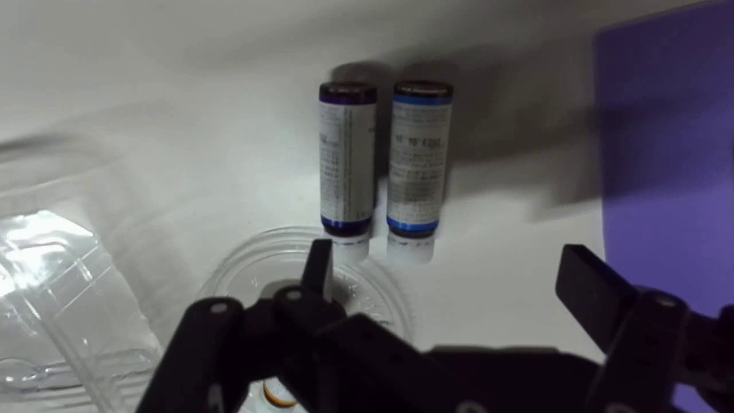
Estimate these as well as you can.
How far does the bottle at (421, 101) extend at its longest in inches? Round it. Return JSON.
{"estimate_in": 3}
How broad is the bottle at (421, 101) in inches? Round it. Return JSON.
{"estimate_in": 1}
Camera distance of the bottle at (421, 101) in inches? Round it. Return JSON.
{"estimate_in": 6}
